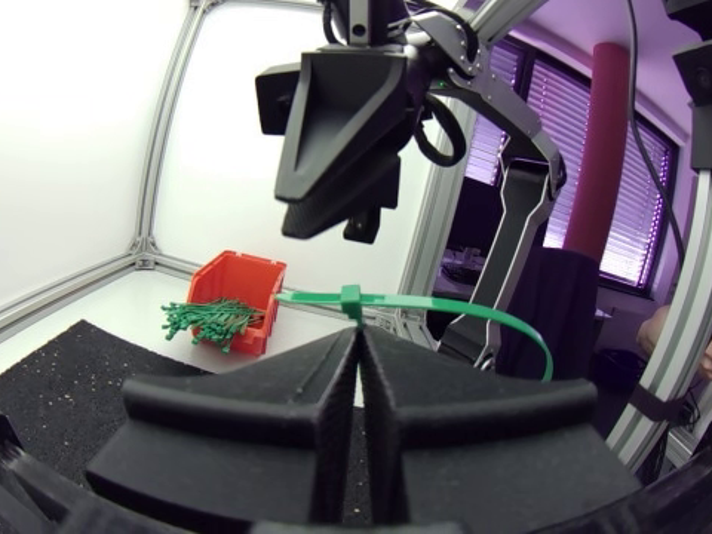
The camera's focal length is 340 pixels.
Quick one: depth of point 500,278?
roughly 0.418m
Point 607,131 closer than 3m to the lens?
yes
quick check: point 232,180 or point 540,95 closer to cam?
point 232,180
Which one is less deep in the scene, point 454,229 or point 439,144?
point 439,144
